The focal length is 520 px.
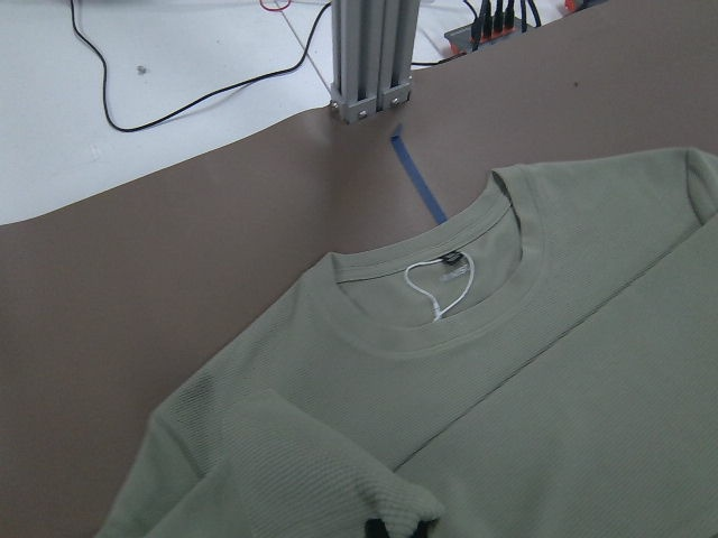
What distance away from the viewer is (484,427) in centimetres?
35.9

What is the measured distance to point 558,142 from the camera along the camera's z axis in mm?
465

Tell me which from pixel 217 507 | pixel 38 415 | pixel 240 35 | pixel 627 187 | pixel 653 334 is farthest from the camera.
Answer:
pixel 240 35

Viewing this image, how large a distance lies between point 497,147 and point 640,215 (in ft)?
0.43

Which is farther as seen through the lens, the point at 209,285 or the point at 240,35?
the point at 240,35

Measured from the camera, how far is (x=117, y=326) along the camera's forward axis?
391 mm

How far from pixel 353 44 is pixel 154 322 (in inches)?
10.09

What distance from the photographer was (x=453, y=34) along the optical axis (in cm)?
63.2

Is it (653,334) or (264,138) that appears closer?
(653,334)

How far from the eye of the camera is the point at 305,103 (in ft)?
2.02

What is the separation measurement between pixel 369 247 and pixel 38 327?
25.8 centimetres

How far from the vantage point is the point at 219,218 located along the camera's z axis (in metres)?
0.43

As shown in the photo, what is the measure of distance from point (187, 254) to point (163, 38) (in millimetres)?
385

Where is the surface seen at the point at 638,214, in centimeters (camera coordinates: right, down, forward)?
(23.3, -4.8, 43.5)

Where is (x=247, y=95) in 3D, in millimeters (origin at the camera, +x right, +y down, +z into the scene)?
(-133, -210, 620)

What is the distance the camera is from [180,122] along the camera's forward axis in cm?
60.2

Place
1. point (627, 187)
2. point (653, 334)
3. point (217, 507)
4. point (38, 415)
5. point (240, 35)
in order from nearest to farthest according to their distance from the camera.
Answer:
point (217, 507) < point (38, 415) < point (653, 334) < point (627, 187) < point (240, 35)

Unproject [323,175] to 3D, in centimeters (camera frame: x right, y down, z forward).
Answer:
(-3.1, -8.3, 44.8)

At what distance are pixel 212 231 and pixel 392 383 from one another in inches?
7.44

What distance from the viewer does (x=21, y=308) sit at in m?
0.40

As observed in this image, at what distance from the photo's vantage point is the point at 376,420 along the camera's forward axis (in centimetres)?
36.4

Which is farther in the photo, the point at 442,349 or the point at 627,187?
the point at 627,187

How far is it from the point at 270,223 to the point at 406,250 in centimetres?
11.3
